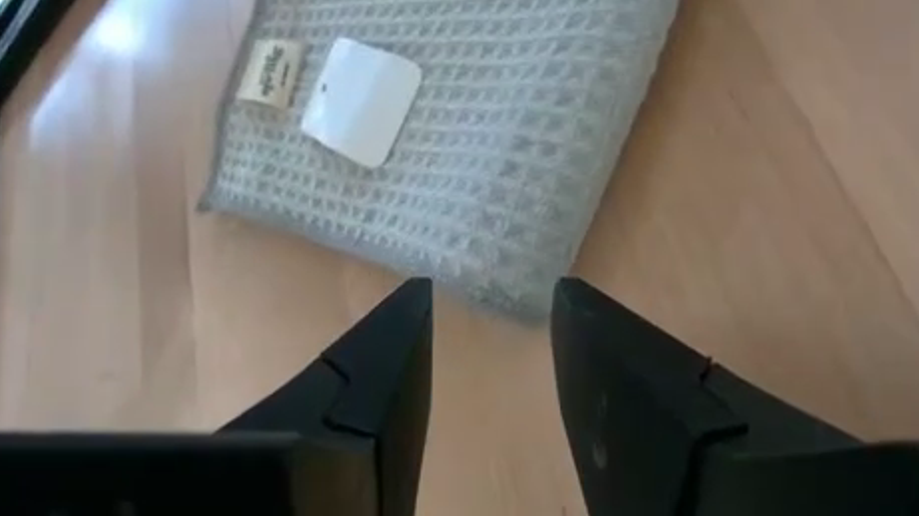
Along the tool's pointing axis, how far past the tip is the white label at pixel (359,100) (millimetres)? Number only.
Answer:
122
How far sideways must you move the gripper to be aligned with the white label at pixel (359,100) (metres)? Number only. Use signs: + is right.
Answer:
-0.037
